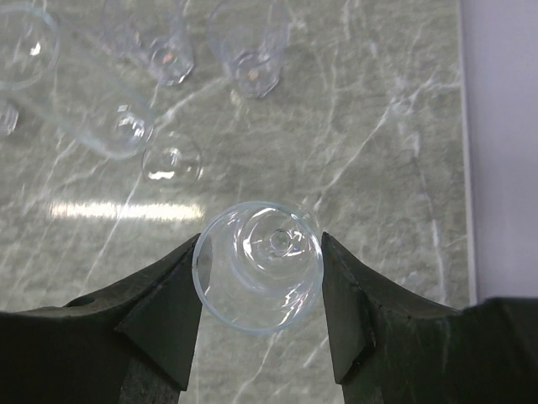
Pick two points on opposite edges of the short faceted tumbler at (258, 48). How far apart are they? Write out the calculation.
True span: about 9.4 cm
Opposite edges: (212, 48), (284, 48)
Span in the image = 284 - 212 = 72 px
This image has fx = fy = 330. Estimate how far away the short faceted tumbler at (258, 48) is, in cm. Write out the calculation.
Depth = focal length * true span / span in the image = 330 * 9.4 / 72 = 43.1 cm
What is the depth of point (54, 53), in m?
0.42
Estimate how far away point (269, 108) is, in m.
0.41
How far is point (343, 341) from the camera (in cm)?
9.6
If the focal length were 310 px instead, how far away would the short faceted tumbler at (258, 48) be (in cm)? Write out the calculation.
Depth = focal length * true span / span in the image = 310 * 9.4 / 72 = 40.5 cm
